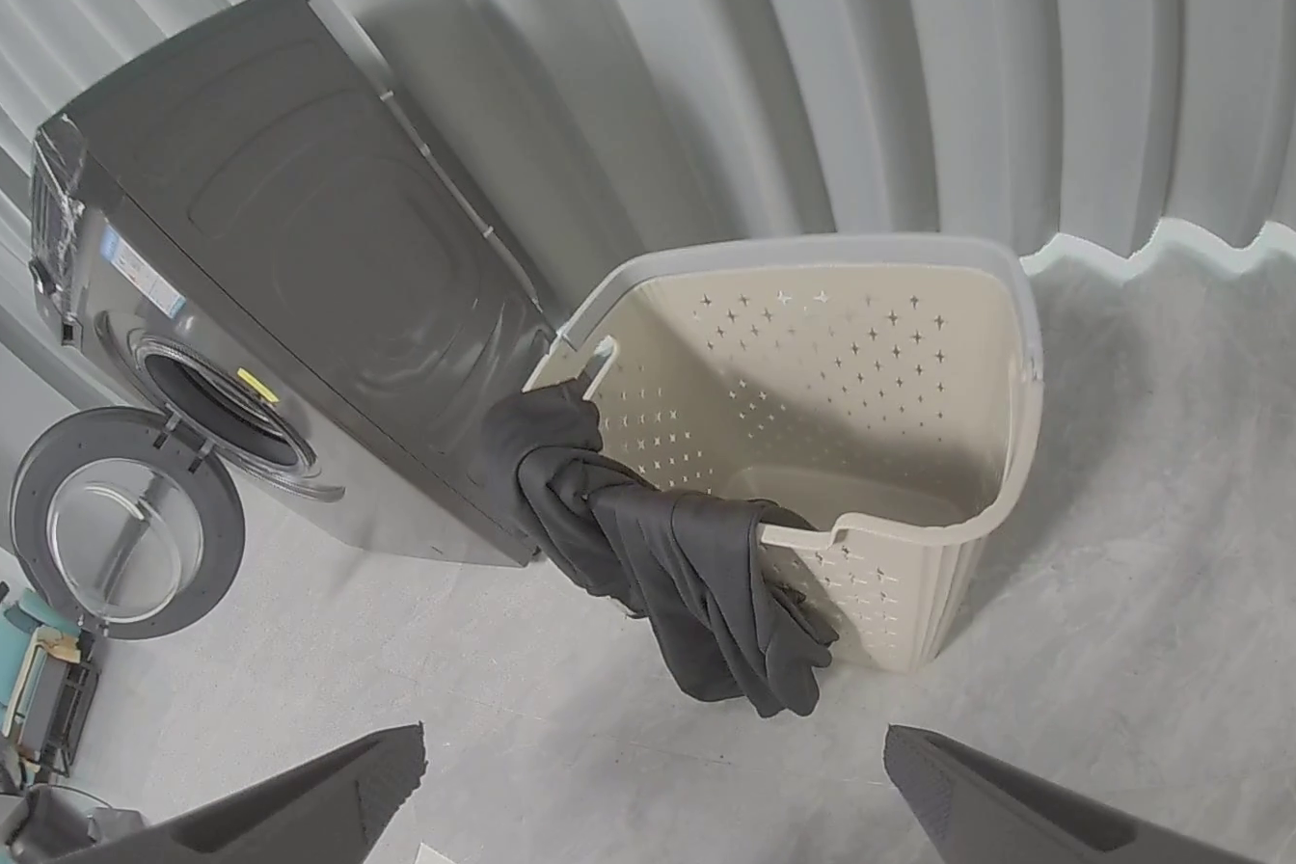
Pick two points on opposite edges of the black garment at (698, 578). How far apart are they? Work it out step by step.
Actual size ≈ 32.4 cm
Endpoints: (485, 454), (830, 656)
Size in the image = √((830 - 485)² + (656 - 454)²) = 400 px
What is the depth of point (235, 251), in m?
0.39
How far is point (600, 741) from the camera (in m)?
0.59
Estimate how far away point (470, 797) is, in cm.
61.1
